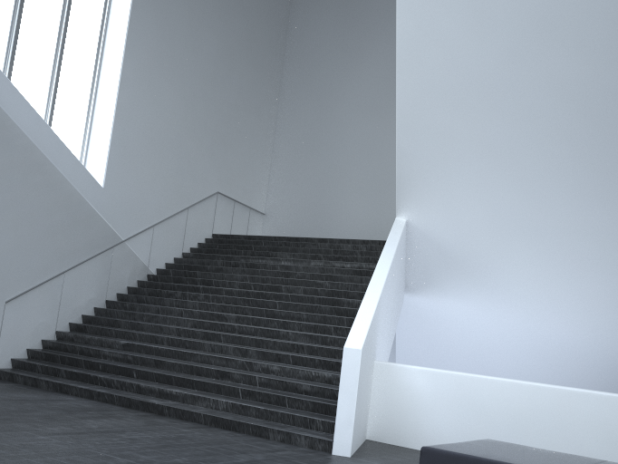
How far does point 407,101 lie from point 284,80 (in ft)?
38.6

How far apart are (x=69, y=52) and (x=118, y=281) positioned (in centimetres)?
472

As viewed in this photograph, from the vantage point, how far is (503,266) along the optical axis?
14547 mm

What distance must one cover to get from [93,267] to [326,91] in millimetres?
10282

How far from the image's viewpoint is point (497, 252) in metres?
14.4

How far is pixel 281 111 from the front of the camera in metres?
24.4

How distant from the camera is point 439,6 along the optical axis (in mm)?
11549

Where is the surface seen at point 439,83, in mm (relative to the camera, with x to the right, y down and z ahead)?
(2030, -2315, 12542)

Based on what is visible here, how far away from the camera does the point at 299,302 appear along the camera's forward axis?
14981 mm

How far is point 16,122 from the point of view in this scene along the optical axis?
1335 cm

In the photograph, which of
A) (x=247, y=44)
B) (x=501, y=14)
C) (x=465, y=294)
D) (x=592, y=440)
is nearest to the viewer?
(x=592, y=440)

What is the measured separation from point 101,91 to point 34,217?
11.5ft

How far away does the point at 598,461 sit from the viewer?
707 cm

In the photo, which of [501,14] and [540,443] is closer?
[540,443]

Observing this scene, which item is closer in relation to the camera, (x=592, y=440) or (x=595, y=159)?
(x=592, y=440)

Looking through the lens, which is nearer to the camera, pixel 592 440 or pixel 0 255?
pixel 592 440

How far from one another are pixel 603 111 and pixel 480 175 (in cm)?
271

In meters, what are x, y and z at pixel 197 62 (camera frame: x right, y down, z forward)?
(-2.69, -4.09, 19.26)

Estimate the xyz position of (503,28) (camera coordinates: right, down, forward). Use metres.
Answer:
(2.69, -2.82, 11.12)

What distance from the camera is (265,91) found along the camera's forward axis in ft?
76.8

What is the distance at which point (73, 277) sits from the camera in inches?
599

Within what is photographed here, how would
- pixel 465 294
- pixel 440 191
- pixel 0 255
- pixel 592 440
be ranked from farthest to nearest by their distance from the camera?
1. pixel 465 294
2. pixel 440 191
3. pixel 0 255
4. pixel 592 440

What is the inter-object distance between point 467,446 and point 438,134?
23.7 ft
